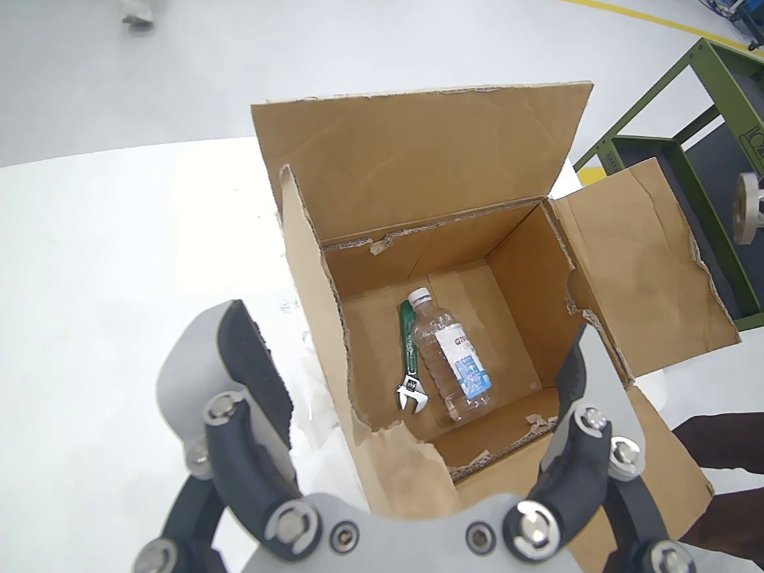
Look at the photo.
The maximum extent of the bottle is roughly 7.5 inches.
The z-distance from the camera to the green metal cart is 25.4 inches.
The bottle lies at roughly 15.6 inches from the camera.
